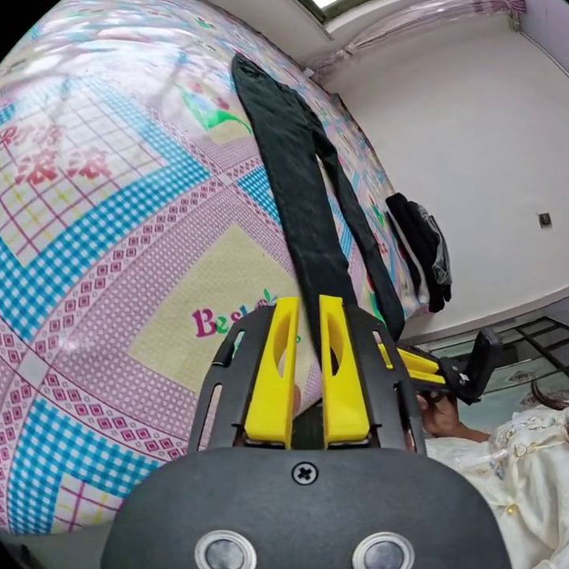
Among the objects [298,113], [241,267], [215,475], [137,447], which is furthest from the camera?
[298,113]

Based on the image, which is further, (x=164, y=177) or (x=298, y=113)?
(x=298, y=113)

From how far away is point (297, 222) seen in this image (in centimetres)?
37.6

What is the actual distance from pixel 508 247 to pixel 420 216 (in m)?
0.91

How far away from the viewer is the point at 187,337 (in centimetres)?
19.6

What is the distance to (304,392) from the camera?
0.27 meters

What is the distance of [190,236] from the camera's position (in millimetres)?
230

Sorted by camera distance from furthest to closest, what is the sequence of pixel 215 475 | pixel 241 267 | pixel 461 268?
pixel 461 268 → pixel 241 267 → pixel 215 475

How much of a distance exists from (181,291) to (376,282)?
1.654 feet

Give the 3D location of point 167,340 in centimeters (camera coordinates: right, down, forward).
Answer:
(-10.5, 4.7, 18.1)

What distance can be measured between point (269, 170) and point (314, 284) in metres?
0.22

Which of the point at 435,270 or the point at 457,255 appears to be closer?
the point at 435,270

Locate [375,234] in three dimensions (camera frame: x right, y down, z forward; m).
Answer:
(0.330, -0.189, 0.771)

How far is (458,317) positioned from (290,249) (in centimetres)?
168.8

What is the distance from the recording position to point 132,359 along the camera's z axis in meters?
0.15

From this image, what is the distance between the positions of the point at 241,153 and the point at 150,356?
13.21 inches

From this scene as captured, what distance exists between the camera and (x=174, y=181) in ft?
0.76

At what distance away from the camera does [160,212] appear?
8.30 inches

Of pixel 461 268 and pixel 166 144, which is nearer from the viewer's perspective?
pixel 166 144

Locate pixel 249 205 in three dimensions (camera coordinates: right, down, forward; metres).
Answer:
(-0.051, -0.113, 0.313)

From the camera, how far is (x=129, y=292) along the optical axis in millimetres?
168

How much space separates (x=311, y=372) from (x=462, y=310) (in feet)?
5.51

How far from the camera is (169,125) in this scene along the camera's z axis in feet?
0.82
